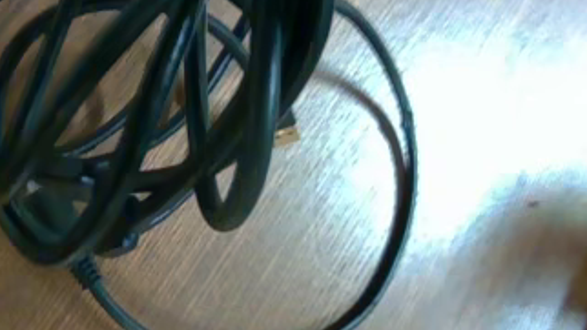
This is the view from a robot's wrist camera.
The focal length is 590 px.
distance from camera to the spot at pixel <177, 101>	26 centimetres
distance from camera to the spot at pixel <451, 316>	30 centimetres
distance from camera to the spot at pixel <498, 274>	31 centimetres
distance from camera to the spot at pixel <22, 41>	23 centimetres
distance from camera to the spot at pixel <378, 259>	29 centimetres
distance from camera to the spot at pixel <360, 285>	28 centimetres
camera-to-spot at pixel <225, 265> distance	25 centimetres
